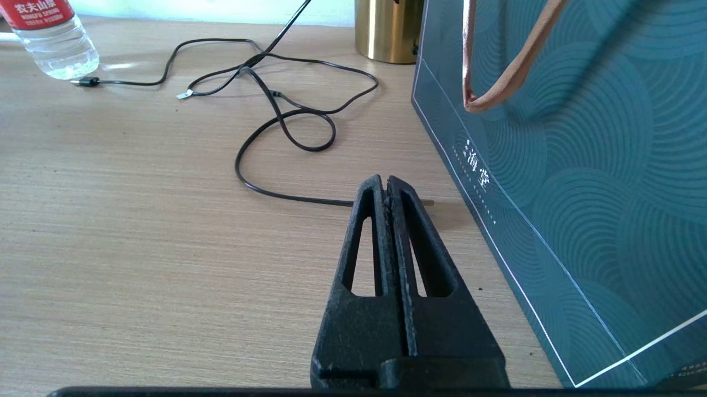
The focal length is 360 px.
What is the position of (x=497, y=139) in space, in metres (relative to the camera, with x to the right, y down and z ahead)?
(0.097, -0.042, 0.245)

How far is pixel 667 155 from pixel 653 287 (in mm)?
55

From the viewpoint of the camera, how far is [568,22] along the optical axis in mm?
167

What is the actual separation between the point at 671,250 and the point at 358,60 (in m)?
0.42

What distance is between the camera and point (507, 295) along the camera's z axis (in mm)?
255

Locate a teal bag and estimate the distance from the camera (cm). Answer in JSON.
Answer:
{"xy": [580, 138], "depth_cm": 17.2}

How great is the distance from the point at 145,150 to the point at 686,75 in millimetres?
399

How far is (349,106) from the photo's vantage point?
1.335 feet

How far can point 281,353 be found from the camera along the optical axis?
0.728ft

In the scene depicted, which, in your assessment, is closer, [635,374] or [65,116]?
[635,374]

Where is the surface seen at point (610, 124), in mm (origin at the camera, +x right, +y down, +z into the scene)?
(111, -34, 154)

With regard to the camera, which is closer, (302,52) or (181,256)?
(181,256)

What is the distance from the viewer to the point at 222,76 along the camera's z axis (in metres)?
0.45

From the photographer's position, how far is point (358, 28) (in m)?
0.48

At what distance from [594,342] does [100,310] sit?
0.30 metres

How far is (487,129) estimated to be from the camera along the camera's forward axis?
25.4cm

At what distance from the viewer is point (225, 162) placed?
0.34 metres

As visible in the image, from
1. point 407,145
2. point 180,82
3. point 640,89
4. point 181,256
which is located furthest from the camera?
point 180,82
